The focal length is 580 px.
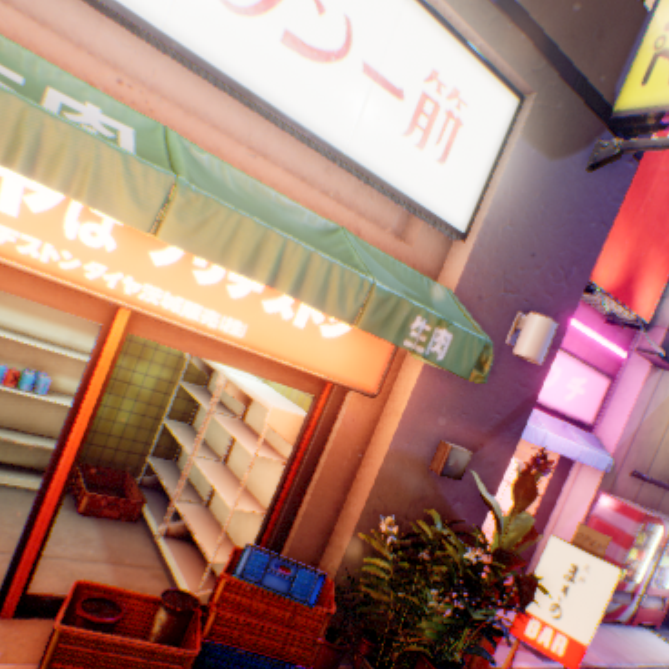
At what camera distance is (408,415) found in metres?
5.15

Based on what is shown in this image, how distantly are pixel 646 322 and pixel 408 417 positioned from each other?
6.02 m

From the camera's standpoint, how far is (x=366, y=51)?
4.51 metres

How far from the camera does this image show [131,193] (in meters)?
3.16

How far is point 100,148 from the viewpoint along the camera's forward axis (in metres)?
3.08

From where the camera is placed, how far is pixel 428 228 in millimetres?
5230

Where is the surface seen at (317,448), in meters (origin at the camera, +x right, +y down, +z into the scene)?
(-0.14, 1.04, 5.20)

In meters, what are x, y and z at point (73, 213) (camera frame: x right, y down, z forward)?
(-1.59, -0.72, 3.95)

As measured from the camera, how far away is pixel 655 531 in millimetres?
9480

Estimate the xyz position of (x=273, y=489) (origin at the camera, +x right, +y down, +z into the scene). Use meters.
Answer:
(-0.56, 1.50, 5.52)

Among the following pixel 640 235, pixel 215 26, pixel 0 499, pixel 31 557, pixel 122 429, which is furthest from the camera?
pixel 640 235

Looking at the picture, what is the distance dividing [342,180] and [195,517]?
12.0 feet

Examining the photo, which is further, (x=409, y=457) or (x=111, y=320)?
(x=409, y=457)

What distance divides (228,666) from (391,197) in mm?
3932

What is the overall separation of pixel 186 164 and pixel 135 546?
4.19m

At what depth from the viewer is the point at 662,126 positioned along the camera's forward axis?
530cm

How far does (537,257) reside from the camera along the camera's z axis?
5.52 metres

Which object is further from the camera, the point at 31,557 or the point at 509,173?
the point at 509,173

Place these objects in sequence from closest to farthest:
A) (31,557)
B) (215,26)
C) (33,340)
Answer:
(215,26) < (31,557) < (33,340)

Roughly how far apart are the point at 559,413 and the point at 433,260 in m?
5.65

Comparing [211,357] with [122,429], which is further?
[122,429]

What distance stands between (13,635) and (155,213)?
10.3 feet

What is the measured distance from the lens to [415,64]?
471 centimetres
